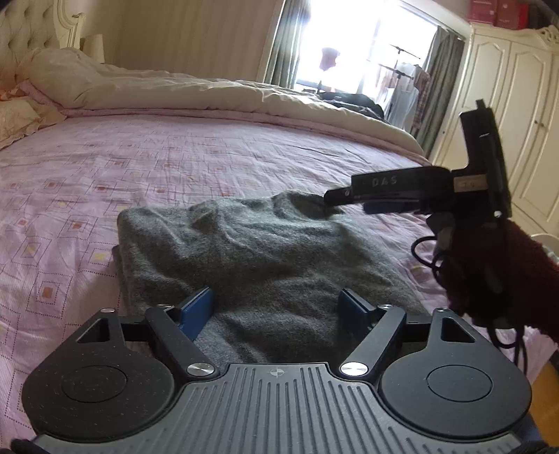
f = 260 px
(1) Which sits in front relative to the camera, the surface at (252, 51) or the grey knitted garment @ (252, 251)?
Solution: grey knitted garment @ (252, 251)
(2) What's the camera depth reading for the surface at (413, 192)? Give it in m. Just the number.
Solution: 0.16
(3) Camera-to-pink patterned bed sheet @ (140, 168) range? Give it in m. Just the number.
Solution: 0.33
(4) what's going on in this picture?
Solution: a gripper with black jaws is over a grey garment lying on a bed with a pink patterned sheet, while another black handheld gripper reaches in from the right.
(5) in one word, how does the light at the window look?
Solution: overexposed
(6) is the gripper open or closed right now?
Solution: the gripper is open, with its two jaws spread apart.
